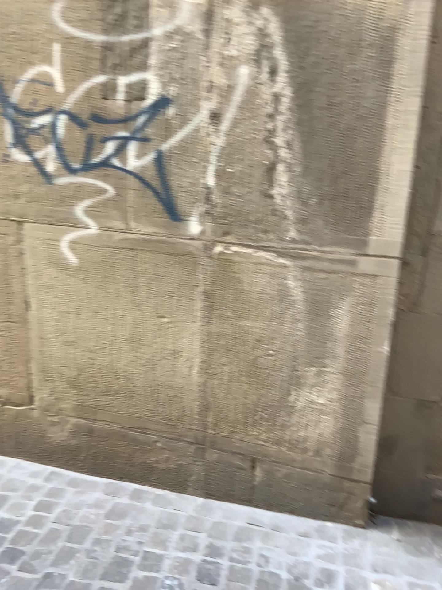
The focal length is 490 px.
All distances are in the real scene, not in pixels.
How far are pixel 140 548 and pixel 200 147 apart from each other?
154 cm

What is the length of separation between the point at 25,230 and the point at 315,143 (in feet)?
4.17

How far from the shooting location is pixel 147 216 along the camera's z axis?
75.7 inches

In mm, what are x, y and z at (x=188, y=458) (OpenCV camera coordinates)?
(-147, 731, 2170)

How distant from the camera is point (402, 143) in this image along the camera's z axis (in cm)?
160

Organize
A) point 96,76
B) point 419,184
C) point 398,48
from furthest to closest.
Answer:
1. point 96,76
2. point 419,184
3. point 398,48

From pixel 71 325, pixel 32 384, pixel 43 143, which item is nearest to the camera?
pixel 43 143

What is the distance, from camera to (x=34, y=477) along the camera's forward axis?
232 cm

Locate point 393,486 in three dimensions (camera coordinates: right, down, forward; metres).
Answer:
(0.71, 0.80, 2.03)

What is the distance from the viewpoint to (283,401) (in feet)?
6.44

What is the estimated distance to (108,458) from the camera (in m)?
2.30

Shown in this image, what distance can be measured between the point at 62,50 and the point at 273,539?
206cm

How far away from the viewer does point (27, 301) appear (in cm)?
221

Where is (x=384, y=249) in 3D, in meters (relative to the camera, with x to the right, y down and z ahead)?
(0.56, -0.15, 1.70)

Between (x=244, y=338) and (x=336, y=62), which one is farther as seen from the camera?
(x=244, y=338)

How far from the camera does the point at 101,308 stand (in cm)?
210

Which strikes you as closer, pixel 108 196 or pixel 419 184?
pixel 419 184

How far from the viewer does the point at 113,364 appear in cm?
216

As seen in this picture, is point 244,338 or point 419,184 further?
point 244,338

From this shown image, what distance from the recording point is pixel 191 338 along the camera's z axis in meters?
2.01

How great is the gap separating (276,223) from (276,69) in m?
0.52

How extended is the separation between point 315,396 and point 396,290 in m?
0.51

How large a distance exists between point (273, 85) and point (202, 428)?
139 centimetres
